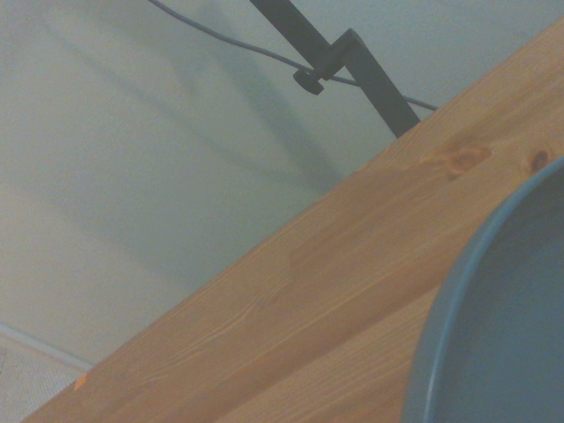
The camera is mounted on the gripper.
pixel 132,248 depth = 40.3 inches
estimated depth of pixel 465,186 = 18.9 inches
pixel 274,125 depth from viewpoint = 34.9 inches
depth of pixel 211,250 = 40.9 inches
